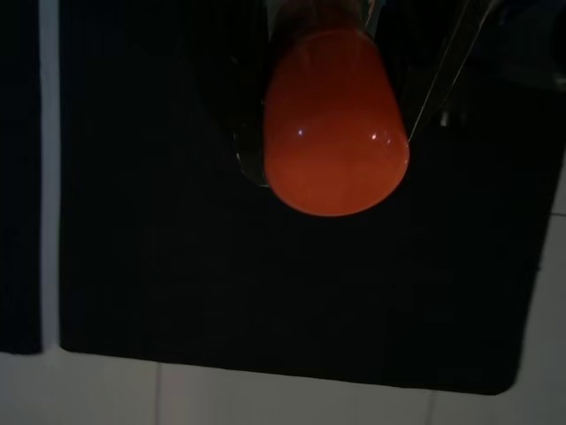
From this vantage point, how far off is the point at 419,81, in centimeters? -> The camera is 7.0 cm from the point at 419,81.
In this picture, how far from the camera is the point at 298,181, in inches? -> Close to 2.6 in.
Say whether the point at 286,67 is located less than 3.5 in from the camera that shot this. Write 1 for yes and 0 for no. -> 1
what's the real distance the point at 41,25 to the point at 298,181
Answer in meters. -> The distance is about 0.699 m.
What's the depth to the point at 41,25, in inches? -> That's 22.0 in.
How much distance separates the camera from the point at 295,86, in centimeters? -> Close to 6.6 cm.
